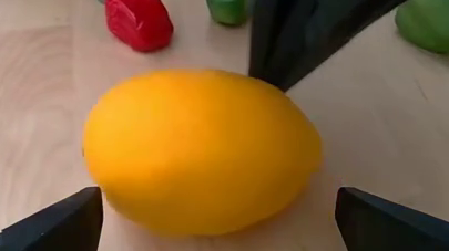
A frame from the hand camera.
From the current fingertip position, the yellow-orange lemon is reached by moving 0.6 centimeters to the left, 1.9 centimeters up and 1.2 centimeters back.
